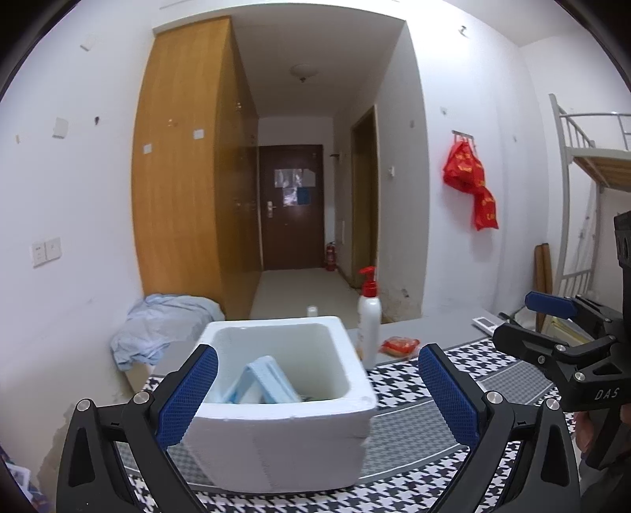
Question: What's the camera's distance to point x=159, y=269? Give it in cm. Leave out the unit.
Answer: 129.8

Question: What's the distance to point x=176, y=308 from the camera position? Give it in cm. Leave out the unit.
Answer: 122.2

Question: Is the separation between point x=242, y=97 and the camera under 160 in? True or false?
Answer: true

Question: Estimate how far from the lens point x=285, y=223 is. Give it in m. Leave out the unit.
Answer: 3.801

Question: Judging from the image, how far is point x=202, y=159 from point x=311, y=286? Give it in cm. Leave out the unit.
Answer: 226.3

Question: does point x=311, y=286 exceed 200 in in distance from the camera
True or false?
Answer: false

